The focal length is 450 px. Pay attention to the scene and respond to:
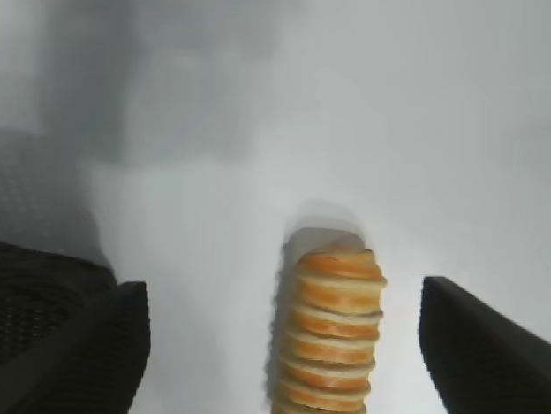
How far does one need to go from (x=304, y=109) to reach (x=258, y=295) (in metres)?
0.144

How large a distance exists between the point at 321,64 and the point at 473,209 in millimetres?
155

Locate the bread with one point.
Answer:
(330, 338)

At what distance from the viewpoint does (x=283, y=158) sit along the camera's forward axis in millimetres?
338

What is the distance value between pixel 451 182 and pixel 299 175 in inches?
4.39

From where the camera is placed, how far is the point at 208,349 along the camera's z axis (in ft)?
1.129

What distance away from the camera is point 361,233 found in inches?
13.33

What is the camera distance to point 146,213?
0.341m

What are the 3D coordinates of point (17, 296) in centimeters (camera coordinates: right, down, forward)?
(-14.0, 4.8, 24.8)

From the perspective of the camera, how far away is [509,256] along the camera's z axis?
1.102 ft

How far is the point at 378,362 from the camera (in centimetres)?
34.1

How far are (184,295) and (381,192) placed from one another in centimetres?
16.6

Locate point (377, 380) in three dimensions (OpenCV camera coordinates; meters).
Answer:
(0.076, 0.129, 0.342)

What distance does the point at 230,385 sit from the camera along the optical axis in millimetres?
345

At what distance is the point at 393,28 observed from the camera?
13.11 inches
